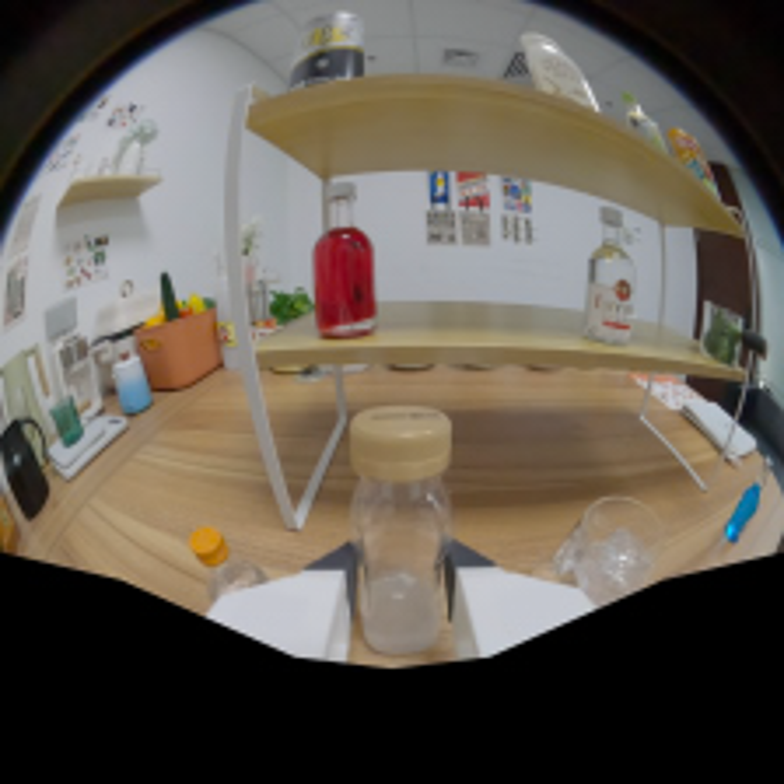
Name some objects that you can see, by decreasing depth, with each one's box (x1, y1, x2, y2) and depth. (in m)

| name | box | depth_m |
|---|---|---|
| orange storage basket | [133, 308, 220, 388] | 0.515 |
| red liquid bottle | [315, 182, 378, 340] | 0.164 |
| clear glass liquor bottle | [584, 206, 637, 343] | 0.148 |
| clear glass cup | [553, 497, 665, 606] | 0.128 |
| bottle with orange cap | [189, 525, 266, 602] | 0.116 |

